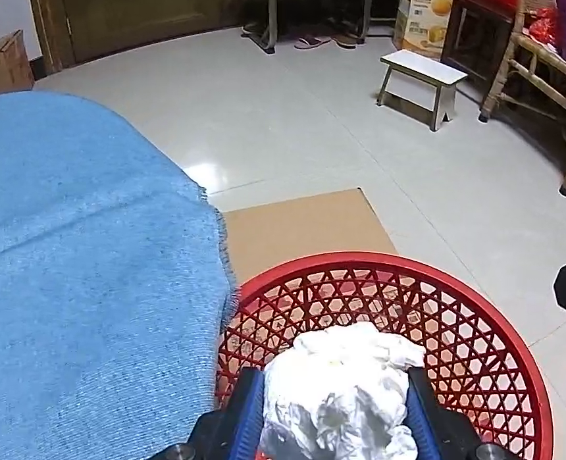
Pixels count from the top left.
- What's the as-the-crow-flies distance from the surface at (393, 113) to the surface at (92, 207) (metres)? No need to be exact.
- 1.5 meters
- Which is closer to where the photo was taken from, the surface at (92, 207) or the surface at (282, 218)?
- The surface at (92, 207)
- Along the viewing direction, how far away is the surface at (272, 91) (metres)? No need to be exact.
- 1.7 meters
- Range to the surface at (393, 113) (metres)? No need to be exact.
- 1.6 meters
